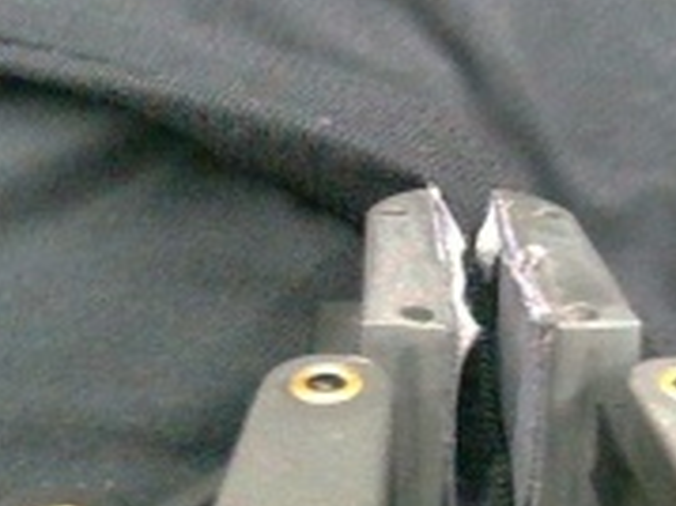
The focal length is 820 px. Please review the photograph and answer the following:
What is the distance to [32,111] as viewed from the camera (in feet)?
0.391

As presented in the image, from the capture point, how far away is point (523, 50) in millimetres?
148

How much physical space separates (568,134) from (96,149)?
7.8 centimetres

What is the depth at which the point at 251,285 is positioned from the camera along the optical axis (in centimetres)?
11.2

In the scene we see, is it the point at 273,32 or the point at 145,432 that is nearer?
the point at 145,432

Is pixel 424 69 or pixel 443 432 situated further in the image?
pixel 424 69

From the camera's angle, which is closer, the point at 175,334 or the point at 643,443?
the point at 643,443

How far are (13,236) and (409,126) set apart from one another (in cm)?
5.7

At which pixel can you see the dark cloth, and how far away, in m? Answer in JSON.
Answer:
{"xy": [175, 24], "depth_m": 0.129}

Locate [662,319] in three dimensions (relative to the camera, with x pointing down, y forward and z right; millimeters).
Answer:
(11, 127, 52)

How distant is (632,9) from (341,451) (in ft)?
0.425

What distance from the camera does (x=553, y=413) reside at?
0.077 m

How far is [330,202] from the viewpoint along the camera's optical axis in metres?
0.121

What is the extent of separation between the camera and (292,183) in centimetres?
12.0

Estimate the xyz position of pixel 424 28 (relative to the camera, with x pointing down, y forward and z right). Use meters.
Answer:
(-0.040, 0.146, 0.016)

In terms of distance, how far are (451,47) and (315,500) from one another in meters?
0.103

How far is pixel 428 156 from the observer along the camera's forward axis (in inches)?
4.69

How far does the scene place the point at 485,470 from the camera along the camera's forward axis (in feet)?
0.310
